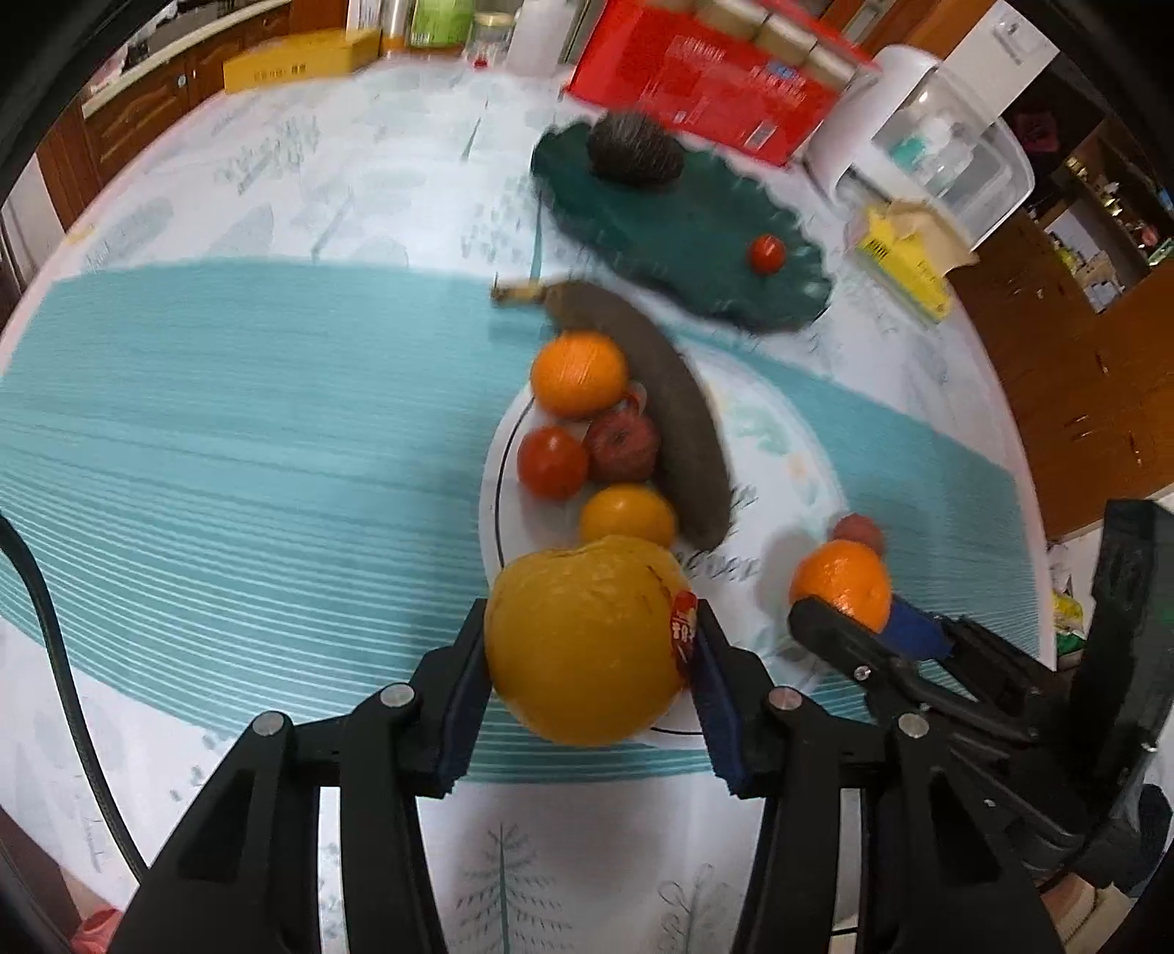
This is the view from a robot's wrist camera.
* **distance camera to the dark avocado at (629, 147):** 0.233 m.
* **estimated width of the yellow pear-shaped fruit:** 0.039 m.
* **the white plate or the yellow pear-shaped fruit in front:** The yellow pear-shaped fruit.
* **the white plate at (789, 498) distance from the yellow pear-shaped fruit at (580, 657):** 0.178 m.
